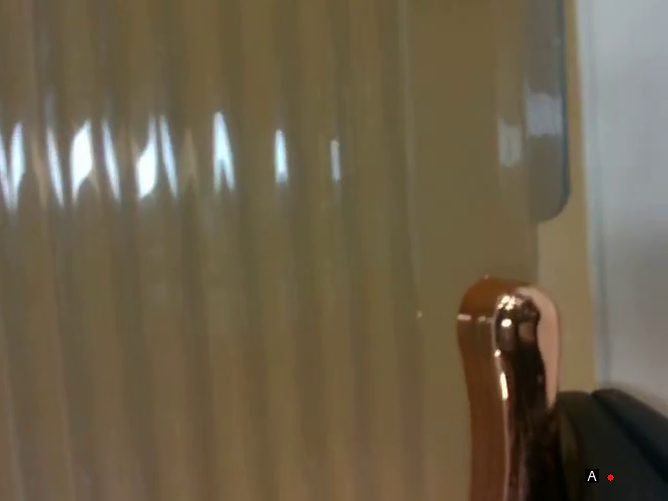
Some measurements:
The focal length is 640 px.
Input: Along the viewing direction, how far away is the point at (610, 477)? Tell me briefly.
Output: Close to 8.9 cm.
